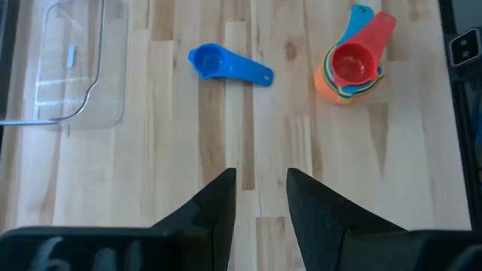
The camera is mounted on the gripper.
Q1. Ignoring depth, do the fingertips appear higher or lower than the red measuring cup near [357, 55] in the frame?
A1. In the frame, the fingertips appear lower than the red measuring cup near [357, 55].

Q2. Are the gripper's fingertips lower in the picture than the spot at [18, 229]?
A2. No.

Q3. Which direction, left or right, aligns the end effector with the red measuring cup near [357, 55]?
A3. The answer is right.

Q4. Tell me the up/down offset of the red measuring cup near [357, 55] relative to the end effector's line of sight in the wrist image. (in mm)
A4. That's 48 millimeters up, gripper frame.

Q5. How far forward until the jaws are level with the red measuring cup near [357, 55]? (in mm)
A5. 262 millimeters.

